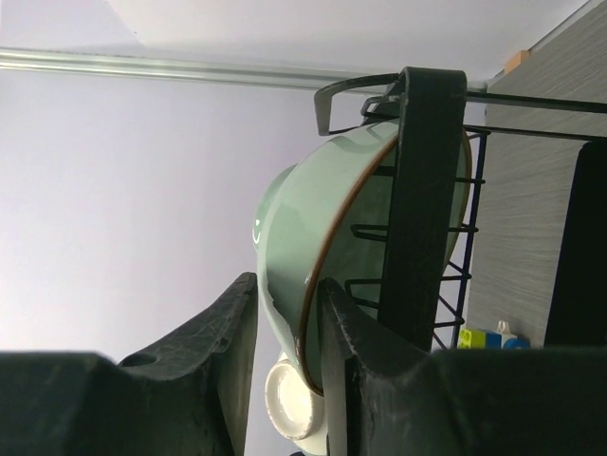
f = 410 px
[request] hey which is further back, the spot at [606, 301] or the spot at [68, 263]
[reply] The spot at [68, 263]
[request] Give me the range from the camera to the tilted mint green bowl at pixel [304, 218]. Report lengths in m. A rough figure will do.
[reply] 0.13 meters
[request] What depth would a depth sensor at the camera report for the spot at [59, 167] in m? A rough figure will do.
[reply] 0.78 meters
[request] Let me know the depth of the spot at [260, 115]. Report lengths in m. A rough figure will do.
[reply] 0.77 meters
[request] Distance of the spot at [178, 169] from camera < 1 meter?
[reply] Yes
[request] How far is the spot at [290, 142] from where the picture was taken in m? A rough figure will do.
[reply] 0.77 meters
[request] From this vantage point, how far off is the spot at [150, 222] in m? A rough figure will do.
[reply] 0.78 meters
